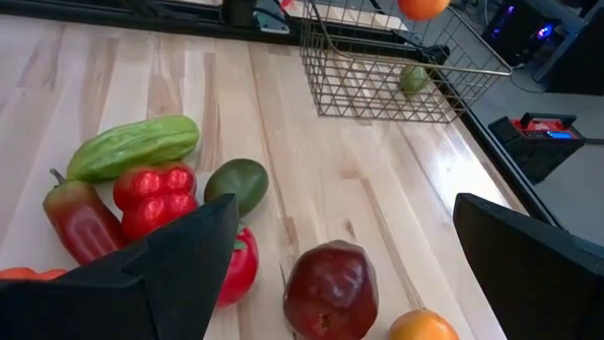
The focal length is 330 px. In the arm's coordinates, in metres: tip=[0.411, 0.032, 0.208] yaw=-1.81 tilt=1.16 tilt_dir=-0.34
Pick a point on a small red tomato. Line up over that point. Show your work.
Small red tomato: pixel (245, 262)
Spot straight below the gripper: below the image
Gap right in the image ≈ -0.034 m
Gap up in the image ≈ 0.055 m
Image right, in the arm's axes = (cos(yaw), sin(yaw)) = (cos(-1.81), sin(-1.81)) = (-0.237, -0.972)
Image up, in the arm's axes = (-sin(yaw), cos(yaw)) = (0.972, -0.237)
Move = gap right × image right + gap up × image up = -0.034 × (-0.237, -0.972) + 0.055 × (0.972, -0.237) = (0.062, 0.020) m
Target = tip + move = (0.411, 0.032) + (0.062, 0.020) = (0.473, 0.052) m
Length of the move = √(0.062² + 0.020²) = 0.065 m
Already lined up (within 0.02 m)? 0.065 ≥ 0.02, so no
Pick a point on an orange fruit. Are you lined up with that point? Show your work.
Orange fruit: pixel (420, 325)
Spot straight below the gripper: below the image
Gap right in the image ≈ 0.106 m
Gap up in the image ≈ 0.024 m
Image right, in the arm's axes = (cos(yaw), sin(yaw)) = (cos(-1.81), sin(-1.81)) = (-0.237, -0.972)
Image up, in the arm's axes = (-sin(yaw), cos(yaw)) = (0.972, -0.237)
Move = gap right × image right + gap up × image up = 0.106 × (-0.237, -0.972) + 0.024 × (0.972, -0.237) = (-0.002, -0.109) m
Target = tip + move = (0.411, 0.032) + (-0.002, -0.109) = (0.409, -0.077) m
Length of the move = √((-0.002)² + (-0.109)²) = 0.109 m
Lined up (within 0.02 m)? 0.109 ≥ 0.02, so no
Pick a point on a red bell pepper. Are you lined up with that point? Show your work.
Red bell pepper: pixel (154, 191)
Spot straight below the gripper: below the image
Gap right in the image ≈ -0.111 m
Gap up in the image ≈ 0.095 m
Image right, in the arm's axes = (cos(yaw), sin(yaw)) = (cos(-1.81), sin(-1.81)) = (-0.237, -0.972)
Image up, in the arm's axes = (-sin(yaw), cos(yaw)) = (0.972, -0.237)
Move = gap right × image right + gap up × image up = -0.111 × (-0.237, -0.972) + 0.095 × (0.972, -0.237) = (0.119, 0.085) m
Target = tip + move = (0.411, 0.032) + (0.119, 0.085) = (0.530, 0.117) m
Length of the move = √(0.119² + 0.085²) = 0.146 m
Lined up (within 0.02 m)? 0.146 ≥ 0.02, so no
